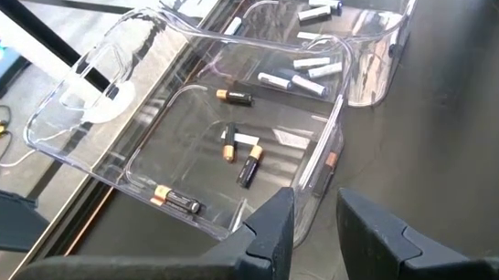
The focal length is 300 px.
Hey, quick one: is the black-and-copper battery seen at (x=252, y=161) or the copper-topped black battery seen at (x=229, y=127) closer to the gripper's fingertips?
the black-and-copper battery
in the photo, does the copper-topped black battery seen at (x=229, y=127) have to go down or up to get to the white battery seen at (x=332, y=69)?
up
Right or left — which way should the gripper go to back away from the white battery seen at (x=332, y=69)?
left
